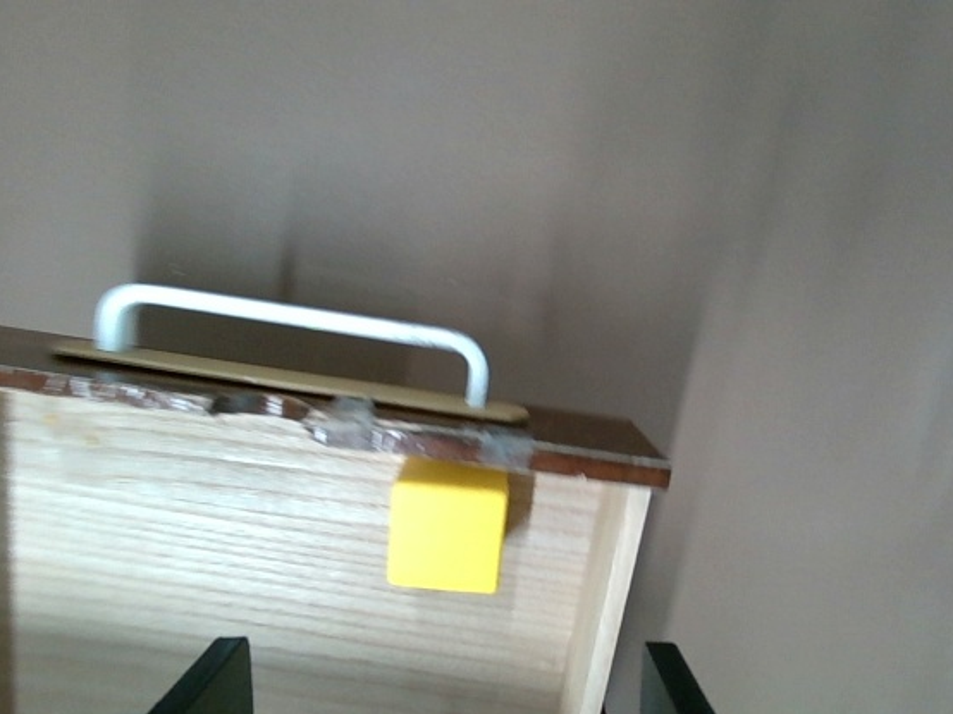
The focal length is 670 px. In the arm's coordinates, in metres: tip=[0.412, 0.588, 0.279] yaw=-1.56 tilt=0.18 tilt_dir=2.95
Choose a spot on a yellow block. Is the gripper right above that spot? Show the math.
Yellow block: at (448, 511)
Spot straight below the gripper: (478, 468)
Offset right in the picture: about -0.012 m
Offset up in the picture: about -0.016 m
Picture right, in the arm's axes = (cos(yaw), sin(yaw)) = (cos(-1.56), sin(-1.56)) = (0.011, -1.000)
Picture up, in the arm's axes = (-sin(yaw), cos(yaw)) = (1.000, 0.011)
Move = offset right * picture right + offset up * picture up = -0.012 * (0.011, -1.000) + (-0.016) * (1.000, 0.011) = (-0.016, 0.012) m
Target = tip + move = (0.412, 0.588) + (-0.016, 0.012) = (0.396, 0.600) m
Length of the move = sqrt((-0.016)^2 + 0.012^2) = 0.02000 m
Lined up (within 0.02 m)? 0.02000 >= 0.02, so no
